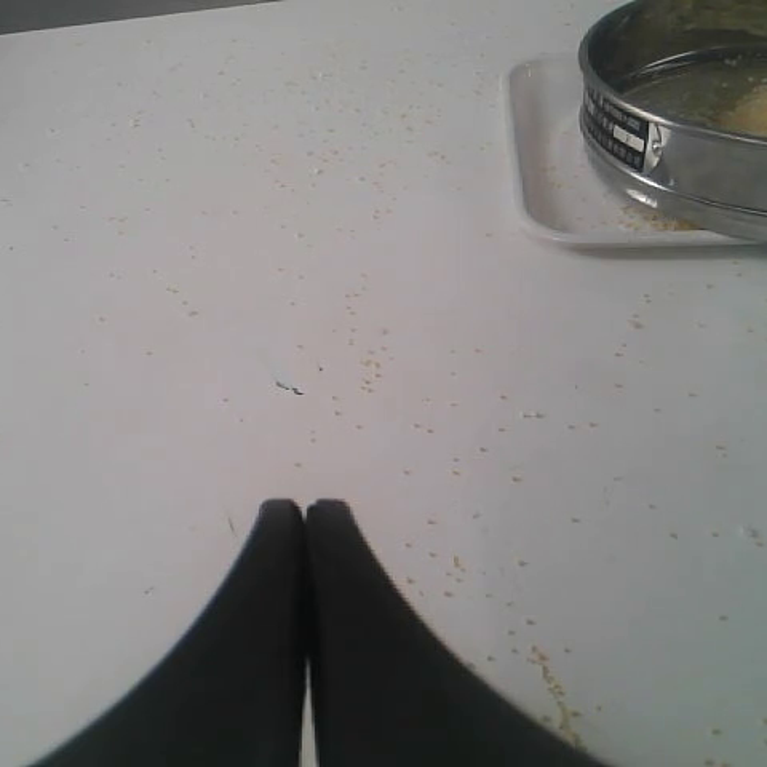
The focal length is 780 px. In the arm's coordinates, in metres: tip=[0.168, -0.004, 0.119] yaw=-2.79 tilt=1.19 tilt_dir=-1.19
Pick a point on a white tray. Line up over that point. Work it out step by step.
White tray: at (566, 203)
Spot straight below the gripper: below the picture
Gap right in the picture ≈ 0.131 m
Gap up in the picture ≈ 0.281 m
Picture right, in the arm's axes = (cos(yaw), sin(yaw)) = (cos(-2.79), sin(-2.79)) = (-0.939, -0.344)
Picture up, in the arm's axes = (-sin(yaw), cos(yaw)) = (0.344, -0.939)
Move = gap right × picture right + gap up × picture up = 0.131 × (-0.939, -0.344) + 0.281 × (0.344, -0.939) = (-0.026, -0.309) m
Target = tip + move = (0.168, -0.004) + (-0.026, -0.309) = (0.142, -0.313) m
Length of the move = √((-0.026)² + (-0.309)²) = 0.310 m
Already lined up (within 0.02 m)? 0.310 ≥ 0.02, so no
